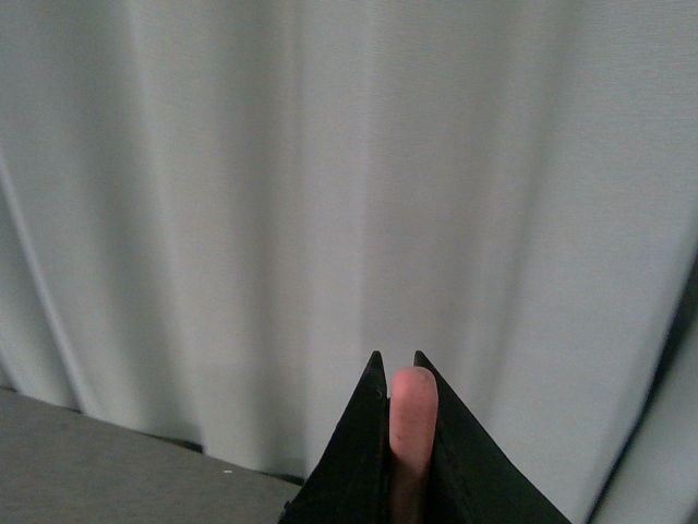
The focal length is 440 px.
Depth of the point at (73,297) from the viewer? [centimeters]

49.2 cm.

In this picture, how far from the camera is the point at (227,460)? [centimeters]

57.3 cm.

Looking from the camera, how much further away is the point at (104,155) than the point at (353,474)? [centimeters]

32.6 cm.

Is the point at (203,250) at less than 33 cm from the camera?

No.

How long would a straight line from the point at (73,297) to the point at (151,168) be? [centimeters]

21.5 cm.

